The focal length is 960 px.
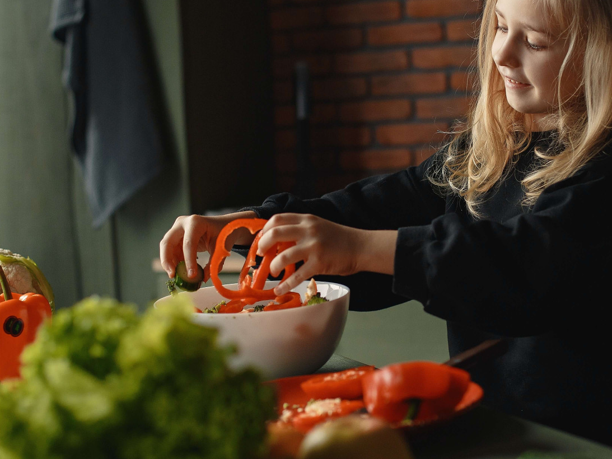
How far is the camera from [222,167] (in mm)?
2653

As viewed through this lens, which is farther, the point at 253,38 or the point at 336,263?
the point at 253,38

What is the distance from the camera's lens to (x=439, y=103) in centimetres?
275

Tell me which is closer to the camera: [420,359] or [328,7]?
[420,359]

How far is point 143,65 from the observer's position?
2.45 m

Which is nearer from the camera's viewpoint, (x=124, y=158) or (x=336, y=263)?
(x=336, y=263)

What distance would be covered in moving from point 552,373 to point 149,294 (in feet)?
4.99

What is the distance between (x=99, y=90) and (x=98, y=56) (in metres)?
0.09

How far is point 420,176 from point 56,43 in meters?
1.37

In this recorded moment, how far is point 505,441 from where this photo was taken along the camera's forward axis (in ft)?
2.92

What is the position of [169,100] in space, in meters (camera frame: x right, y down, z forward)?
(-0.35, -0.33, 2.49)

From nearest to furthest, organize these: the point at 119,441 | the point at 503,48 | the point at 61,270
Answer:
the point at 119,441 → the point at 503,48 → the point at 61,270

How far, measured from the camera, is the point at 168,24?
2.47 meters

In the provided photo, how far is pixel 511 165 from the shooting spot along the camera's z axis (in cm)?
145

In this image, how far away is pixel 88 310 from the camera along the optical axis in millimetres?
664

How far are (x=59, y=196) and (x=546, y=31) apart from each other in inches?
65.8

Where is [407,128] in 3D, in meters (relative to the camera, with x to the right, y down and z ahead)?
(0.30, -0.30, 2.79)

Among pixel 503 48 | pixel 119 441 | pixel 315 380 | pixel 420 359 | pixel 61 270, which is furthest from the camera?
pixel 61 270

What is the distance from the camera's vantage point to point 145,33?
8.16 ft

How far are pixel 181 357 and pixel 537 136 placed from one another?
983 mm

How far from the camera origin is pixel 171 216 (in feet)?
8.36

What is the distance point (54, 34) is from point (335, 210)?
49.9 inches

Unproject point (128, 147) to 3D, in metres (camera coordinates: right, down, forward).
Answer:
(-0.45, -0.21, 2.46)
